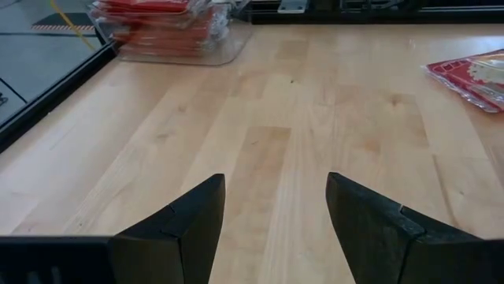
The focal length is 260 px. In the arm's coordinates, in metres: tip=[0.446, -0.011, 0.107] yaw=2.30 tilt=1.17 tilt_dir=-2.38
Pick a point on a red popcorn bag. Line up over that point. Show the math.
Red popcorn bag: pixel (471, 74)
Spot straight below the gripper: (282, 280)
Offset right in the image ≈ 0.240 m
Offset up in the image ≈ 0.208 m
Image right, in the arm's axes = (cos(yaw), sin(yaw)) = (cos(2.30), sin(2.30)) = (-0.666, 0.746)
Image up, in the arm's axes = (-sin(yaw), cos(yaw)) = (-0.746, -0.666)
Move = offset right × image right + offset up × image up = 0.240 × (-0.666, 0.746) + 0.208 × (-0.746, -0.666) = (-0.315, 0.041) m
Goal = tip + move = (0.446, -0.011) + (-0.315, 0.041) = (0.131, 0.030) m
Length of the move = √((-0.315)² + 0.041²) = 0.318 m
Lined up before the move (within 0.02 m)? 0.318 ≥ 0.02, so no
